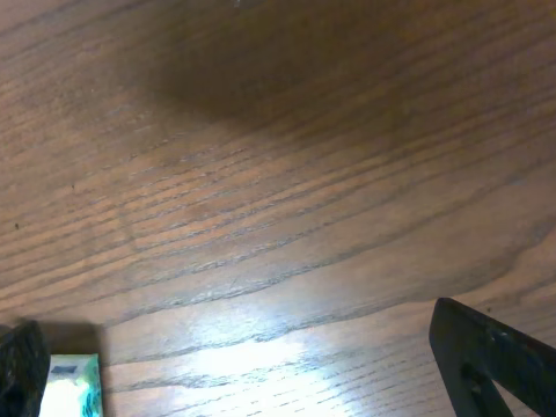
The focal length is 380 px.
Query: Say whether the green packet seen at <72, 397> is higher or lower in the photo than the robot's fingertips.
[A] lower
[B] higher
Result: A
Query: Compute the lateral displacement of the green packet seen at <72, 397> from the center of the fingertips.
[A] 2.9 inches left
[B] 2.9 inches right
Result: A
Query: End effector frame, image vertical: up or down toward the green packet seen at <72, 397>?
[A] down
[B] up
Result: A
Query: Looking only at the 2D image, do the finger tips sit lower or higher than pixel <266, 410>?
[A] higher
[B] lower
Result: A
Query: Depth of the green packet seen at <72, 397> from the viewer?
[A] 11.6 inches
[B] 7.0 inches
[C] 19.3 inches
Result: B
